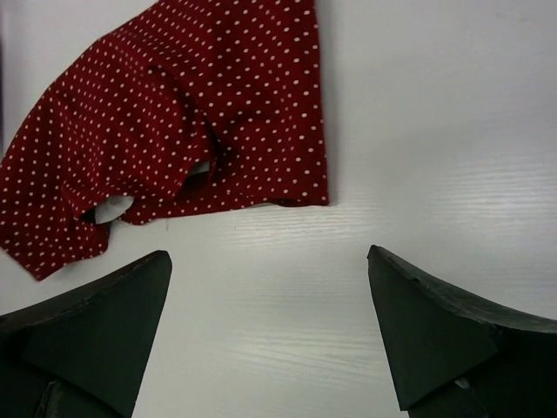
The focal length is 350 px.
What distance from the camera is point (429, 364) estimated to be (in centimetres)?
8.9

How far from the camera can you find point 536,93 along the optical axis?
231mm

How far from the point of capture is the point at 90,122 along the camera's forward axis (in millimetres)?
371

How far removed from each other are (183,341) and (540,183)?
0.339 meters

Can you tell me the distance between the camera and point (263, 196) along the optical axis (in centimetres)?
30.0

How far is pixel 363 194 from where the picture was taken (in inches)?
11.04

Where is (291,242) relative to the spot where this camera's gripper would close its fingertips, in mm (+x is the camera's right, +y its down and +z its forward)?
(15, 8, 158)

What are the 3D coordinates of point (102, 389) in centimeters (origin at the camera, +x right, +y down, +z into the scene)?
(-4.8, 4.8, 9.1)

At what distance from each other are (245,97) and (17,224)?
319 mm

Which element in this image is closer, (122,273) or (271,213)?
(122,273)

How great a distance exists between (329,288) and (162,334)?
19.9 centimetres

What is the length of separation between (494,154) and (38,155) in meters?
0.461

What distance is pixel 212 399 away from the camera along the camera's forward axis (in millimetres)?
334

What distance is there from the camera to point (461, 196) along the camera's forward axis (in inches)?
9.76

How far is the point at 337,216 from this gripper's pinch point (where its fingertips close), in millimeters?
151

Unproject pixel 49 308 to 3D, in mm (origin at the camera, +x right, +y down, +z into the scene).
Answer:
(-57, 24, 84)

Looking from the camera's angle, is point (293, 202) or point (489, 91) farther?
point (293, 202)

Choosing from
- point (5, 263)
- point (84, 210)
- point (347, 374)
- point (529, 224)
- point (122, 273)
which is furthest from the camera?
point (5, 263)

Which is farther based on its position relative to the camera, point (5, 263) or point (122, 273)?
point (5, 263)

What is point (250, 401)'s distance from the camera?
0.315m

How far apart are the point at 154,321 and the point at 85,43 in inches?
19.00

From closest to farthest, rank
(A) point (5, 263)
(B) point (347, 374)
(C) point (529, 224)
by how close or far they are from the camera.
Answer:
1. (C) point (529, 224)
2. (B) point (347, 374)
3. (A) point (5, 263)

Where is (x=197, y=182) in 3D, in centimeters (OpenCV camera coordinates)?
(-8.3, -2.9, 34.6)

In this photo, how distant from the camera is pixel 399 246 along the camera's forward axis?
0.870ft

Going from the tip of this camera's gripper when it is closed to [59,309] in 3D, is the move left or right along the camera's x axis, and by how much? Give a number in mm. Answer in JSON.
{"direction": "left", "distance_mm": 48}

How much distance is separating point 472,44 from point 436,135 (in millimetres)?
70

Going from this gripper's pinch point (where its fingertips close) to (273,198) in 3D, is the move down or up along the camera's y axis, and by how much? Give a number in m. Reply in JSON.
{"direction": "up", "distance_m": 0.030}
